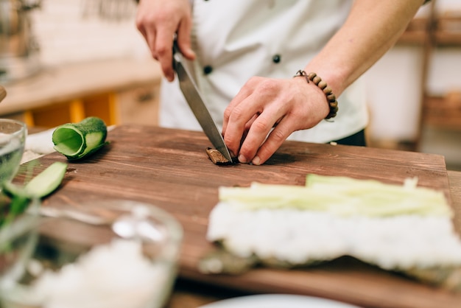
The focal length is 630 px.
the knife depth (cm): 87
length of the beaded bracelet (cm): 7
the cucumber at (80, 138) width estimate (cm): 4
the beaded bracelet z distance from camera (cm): 82
